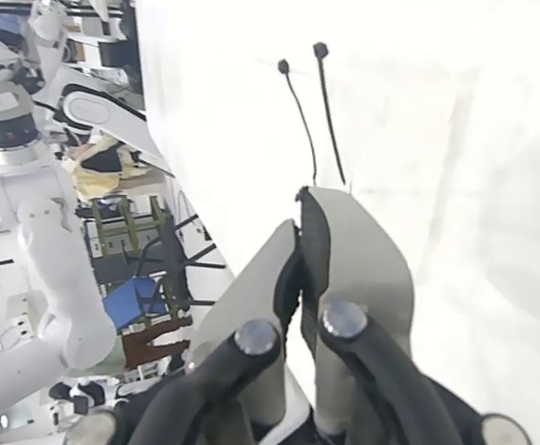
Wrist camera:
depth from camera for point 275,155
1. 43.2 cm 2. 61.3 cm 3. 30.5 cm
3
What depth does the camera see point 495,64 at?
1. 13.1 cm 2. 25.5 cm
1
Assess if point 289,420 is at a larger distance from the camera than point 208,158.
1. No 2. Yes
2
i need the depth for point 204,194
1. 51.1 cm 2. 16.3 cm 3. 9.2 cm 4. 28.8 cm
1
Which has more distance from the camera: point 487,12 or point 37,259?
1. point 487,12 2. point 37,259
2
